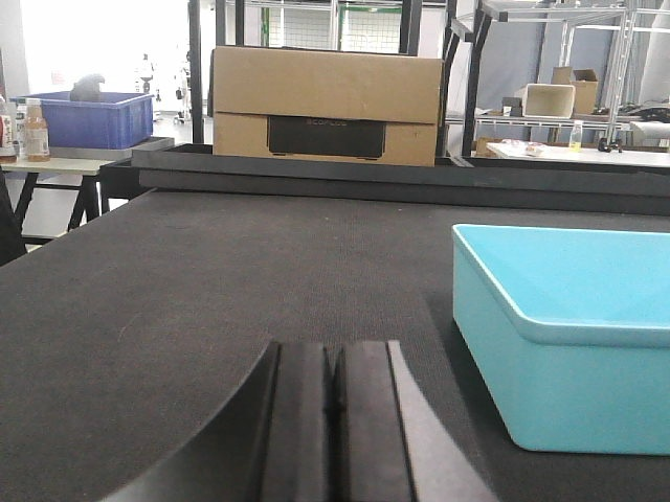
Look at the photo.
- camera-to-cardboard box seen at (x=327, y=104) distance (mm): 1074
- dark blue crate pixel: (x=93, y=117)
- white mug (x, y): No white mug in view
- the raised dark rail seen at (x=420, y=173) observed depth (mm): 1057
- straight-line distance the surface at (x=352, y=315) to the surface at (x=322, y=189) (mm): 580
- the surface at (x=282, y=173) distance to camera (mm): 1085
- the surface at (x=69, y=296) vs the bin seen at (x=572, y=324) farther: surface at (x=69, y=296)
